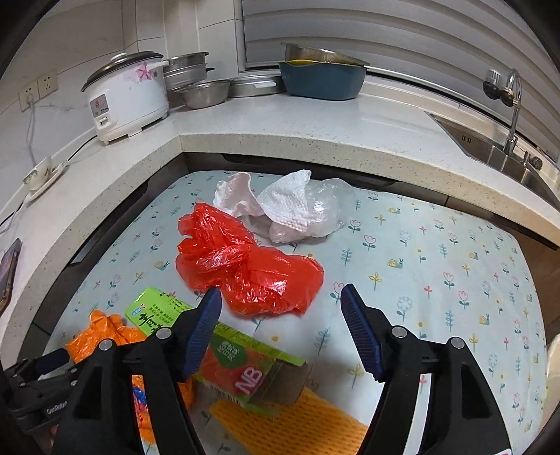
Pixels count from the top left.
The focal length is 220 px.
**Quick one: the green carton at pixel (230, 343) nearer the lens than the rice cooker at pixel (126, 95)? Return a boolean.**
True

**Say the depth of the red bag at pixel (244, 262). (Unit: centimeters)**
17.5 cm.

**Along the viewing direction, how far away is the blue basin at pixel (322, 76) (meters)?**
0.452 m.

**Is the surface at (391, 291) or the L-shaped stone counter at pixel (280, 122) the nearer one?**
The surface at (391, 291).

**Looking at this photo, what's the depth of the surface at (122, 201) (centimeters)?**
28.1 cm.

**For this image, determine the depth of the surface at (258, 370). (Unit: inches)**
4.8 in.

